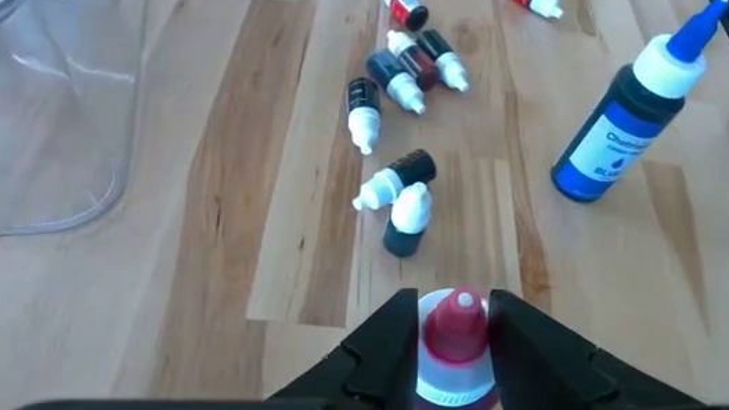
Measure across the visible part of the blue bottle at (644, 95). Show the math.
Actual size ~ 3.5 cm
Edges: (617, 71), (672, 120)
Size in the image = sqrt((672 - 617)**2 + (120 - 71)**2) = 74 px
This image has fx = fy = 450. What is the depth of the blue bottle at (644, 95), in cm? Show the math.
Distance from the camera = focal length * actual size / size in the image = 450 * 3.5 / 74 = 21.3 cm
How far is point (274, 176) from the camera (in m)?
0.241
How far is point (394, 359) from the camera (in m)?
0.069
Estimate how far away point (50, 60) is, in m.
0.251
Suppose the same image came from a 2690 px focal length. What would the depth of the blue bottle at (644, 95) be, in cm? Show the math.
Distance from the camera = focal length * actual size / size in the image = 2690 * 3.5 / 74 = 127.2 cm
